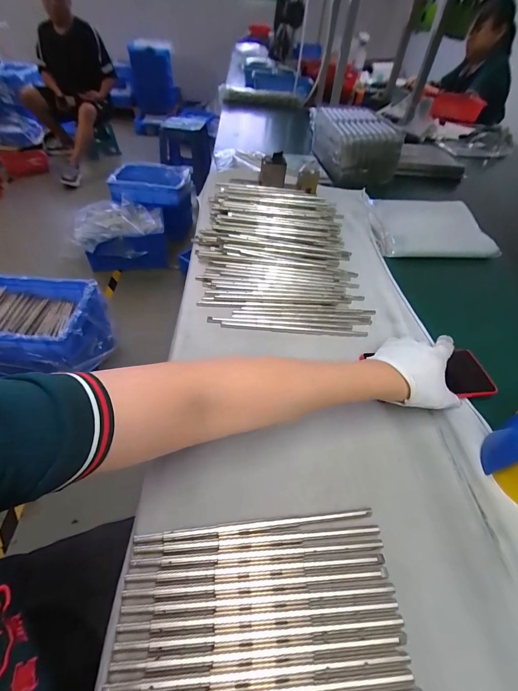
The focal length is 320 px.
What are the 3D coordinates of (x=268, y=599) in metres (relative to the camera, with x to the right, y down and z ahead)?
(0.008, 0.200, 0.251)

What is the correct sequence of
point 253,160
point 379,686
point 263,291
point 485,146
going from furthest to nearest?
point 485,146, point 253,160, point 263,291, point 379,686

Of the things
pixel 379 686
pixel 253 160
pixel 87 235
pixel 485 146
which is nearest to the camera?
pixel 379 686

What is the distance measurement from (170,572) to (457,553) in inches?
10.06

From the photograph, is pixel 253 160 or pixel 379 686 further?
pixel 253 160

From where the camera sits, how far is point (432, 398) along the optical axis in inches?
13.86

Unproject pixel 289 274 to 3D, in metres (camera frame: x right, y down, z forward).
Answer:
(0.052, -0.120, 0.539)

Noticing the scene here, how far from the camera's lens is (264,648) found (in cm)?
23.2

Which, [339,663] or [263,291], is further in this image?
[263,291]

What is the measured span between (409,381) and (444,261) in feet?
1.40

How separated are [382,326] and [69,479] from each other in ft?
1.41

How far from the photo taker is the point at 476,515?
31.5 centimetres

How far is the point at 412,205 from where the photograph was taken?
674 mm

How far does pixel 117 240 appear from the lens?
1548 mm

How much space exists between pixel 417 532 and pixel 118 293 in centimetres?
179.7

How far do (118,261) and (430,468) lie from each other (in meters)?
1.65

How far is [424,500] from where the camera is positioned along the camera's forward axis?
321mm

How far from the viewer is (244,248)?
0.56 m

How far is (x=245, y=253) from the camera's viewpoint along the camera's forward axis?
21.89 inches

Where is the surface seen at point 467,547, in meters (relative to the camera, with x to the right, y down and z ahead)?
(0.194, 0.187, 0.297)

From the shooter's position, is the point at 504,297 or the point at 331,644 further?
the point at 504,297

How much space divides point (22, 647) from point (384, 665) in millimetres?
247

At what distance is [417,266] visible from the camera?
25.57 inches
